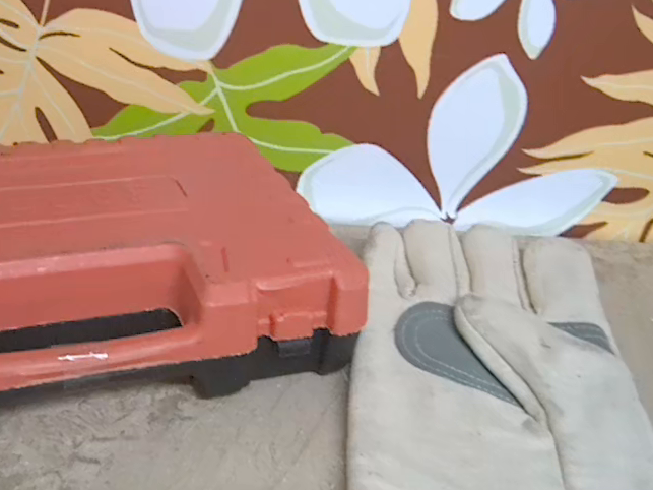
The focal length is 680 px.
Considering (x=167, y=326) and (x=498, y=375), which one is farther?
(x=498, y=375)

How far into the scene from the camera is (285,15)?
1.543 ft

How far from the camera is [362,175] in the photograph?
0.525 meters

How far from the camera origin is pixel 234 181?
0.384 meters

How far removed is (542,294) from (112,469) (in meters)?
0.260

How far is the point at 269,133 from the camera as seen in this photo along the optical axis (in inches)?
19.81

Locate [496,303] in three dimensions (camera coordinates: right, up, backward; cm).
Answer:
(8.5, -3.1, -38.2)

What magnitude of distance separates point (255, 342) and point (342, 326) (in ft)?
0.146

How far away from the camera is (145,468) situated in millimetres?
268

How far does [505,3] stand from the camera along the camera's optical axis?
1.593 feet

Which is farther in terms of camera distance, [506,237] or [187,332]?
[506,237]

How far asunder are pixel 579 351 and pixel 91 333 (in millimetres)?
236

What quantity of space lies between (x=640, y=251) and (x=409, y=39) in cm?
20.6

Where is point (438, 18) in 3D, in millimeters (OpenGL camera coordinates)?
(67, 135, -484)

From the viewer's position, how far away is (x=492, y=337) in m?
0.363

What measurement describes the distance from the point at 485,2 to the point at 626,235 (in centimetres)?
20.6

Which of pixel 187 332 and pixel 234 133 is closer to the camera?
pixel 187 332

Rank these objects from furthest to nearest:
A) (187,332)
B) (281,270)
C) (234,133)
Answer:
(234,133) → (281,270) → (187,332)

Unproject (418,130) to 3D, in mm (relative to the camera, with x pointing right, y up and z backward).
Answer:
(60, 73, -516)

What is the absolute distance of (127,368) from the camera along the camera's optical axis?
0.273 meters

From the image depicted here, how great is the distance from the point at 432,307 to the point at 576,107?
0.214 meters

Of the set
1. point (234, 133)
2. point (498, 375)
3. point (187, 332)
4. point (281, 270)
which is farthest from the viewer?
point (234, 133)

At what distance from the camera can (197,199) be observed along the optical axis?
0.358 m
